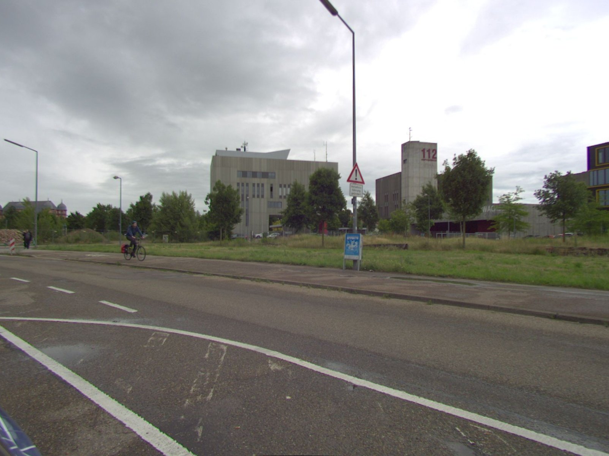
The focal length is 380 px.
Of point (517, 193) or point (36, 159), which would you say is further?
point (517, 193)

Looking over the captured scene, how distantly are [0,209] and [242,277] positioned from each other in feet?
91.6

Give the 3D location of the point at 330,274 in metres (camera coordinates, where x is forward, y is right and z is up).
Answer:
(12.31, 0.84, -1.46)

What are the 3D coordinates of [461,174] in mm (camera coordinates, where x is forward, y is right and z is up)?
(24737, 10168, 3381)

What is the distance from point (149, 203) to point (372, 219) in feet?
104

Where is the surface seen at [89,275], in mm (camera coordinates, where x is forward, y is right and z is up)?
(13633, -7788, -1674)

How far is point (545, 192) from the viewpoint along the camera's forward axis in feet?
111

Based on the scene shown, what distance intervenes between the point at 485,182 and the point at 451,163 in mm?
2497

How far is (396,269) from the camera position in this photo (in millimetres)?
12547

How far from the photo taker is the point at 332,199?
32292mm

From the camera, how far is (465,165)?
82.8 feet

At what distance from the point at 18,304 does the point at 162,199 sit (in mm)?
59403

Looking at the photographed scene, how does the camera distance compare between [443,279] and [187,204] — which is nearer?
[443,279]

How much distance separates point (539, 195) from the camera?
3469 cm

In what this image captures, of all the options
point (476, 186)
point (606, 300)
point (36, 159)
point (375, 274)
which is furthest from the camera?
point (36, 159)

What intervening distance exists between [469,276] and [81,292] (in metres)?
10.4

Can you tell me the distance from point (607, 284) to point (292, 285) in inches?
290

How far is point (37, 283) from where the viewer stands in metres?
11.3

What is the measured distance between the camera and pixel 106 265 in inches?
695

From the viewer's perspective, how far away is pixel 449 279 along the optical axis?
10.5m

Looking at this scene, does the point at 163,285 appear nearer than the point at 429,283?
No

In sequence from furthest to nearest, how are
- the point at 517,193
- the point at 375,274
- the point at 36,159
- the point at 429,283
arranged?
the point at 517,193
the point at 36,159
the point at 375,274
the point at 429,283

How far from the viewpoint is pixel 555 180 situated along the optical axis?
33.7 meters
